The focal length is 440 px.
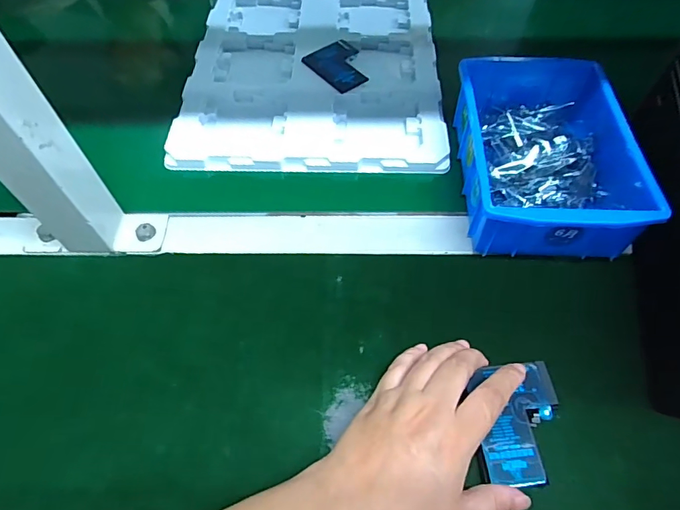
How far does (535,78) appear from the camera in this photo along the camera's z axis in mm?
449

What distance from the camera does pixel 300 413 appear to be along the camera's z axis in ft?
1.00

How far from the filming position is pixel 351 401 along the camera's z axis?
1.019 ft

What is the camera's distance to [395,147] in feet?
1.44

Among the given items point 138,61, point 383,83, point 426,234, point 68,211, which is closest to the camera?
point 68,211

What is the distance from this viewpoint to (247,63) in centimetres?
53.2

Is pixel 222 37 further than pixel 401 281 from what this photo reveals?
Yes

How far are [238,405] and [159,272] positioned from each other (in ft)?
0.43

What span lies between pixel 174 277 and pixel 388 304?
0.18 meters

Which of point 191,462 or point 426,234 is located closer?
point 191,462

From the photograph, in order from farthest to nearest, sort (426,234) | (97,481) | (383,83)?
(383,83)
(426,234)
(97,481)

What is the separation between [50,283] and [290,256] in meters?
0.20

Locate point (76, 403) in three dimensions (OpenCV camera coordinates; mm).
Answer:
(-185, 105, 312)

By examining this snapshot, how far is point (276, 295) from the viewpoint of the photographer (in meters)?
0.36

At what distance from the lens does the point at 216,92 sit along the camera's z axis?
49.4 centimetres

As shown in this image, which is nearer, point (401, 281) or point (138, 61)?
point (401, 281)

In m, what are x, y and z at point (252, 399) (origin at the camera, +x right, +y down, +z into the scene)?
(-0.062, 0.101, 0.311)

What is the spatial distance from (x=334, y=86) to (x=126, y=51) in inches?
36.98

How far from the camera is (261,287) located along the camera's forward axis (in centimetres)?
36.0

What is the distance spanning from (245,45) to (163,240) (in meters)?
0.29

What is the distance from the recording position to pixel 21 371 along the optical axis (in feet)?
1.06

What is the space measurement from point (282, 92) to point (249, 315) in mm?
270

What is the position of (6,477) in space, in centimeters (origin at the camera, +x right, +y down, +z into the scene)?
(-21.7, 14.5, 28.8)
